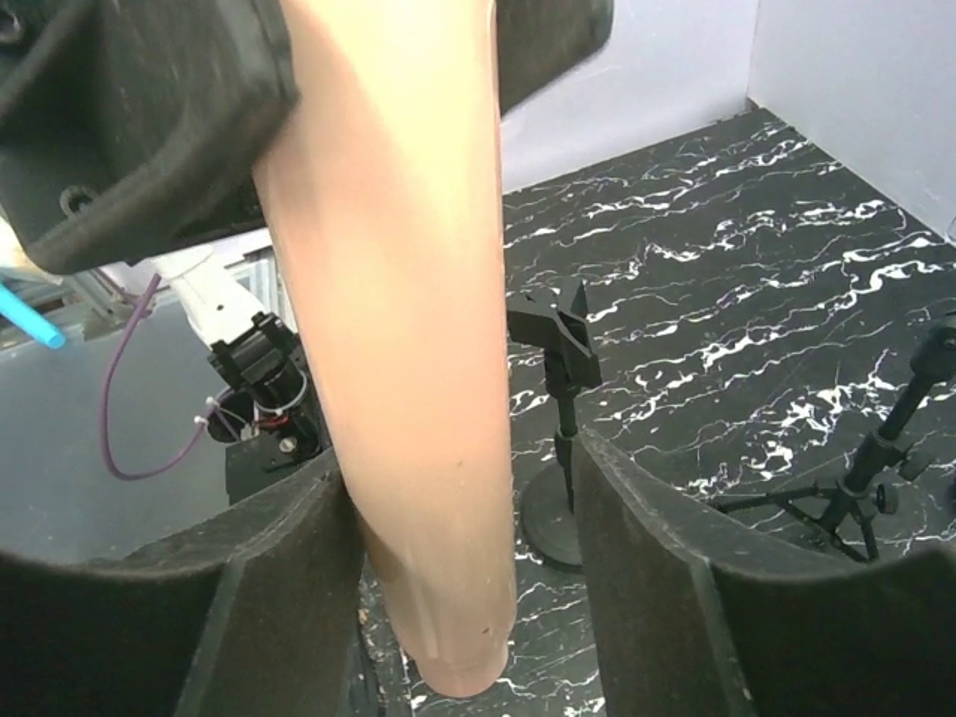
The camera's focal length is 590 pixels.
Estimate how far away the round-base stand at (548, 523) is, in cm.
57.2
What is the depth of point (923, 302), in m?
0.616
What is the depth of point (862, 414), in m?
0.551
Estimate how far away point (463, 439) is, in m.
0.102
